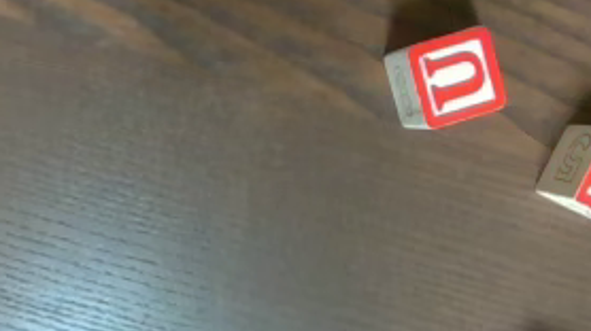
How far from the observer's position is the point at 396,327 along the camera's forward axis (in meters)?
0.28

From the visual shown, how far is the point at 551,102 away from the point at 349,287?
0.11 meters

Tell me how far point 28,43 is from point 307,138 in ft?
0.37

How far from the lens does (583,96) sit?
0.29 metres

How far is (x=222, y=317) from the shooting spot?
274 millimetres

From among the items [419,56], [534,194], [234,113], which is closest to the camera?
[419,56]

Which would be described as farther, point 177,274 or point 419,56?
point 177,274

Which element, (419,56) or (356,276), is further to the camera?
(356,276)

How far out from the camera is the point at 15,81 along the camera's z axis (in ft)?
0.84

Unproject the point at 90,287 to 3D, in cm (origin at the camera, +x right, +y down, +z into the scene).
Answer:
(-8.1, 4.8, 26.5)

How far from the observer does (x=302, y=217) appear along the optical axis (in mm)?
276

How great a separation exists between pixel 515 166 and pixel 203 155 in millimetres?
125

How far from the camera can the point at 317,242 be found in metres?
0.28

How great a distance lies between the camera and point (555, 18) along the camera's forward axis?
285mm

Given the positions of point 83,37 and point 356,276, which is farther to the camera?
point 356,276

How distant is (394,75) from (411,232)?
0.06 m

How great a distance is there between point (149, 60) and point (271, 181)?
0.219ft

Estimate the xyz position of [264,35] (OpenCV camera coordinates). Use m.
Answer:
(-0.013, -0.050, 0.268)

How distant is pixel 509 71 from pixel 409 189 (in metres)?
0.06

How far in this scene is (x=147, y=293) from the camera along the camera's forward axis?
26.9 cm

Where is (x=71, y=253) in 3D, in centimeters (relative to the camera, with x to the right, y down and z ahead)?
(-8.8, 3.5, 26.3)

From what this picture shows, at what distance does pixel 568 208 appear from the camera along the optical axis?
29.3 cm

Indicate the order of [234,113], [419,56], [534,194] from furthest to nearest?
[534,194] → [234,113] → [419,56]
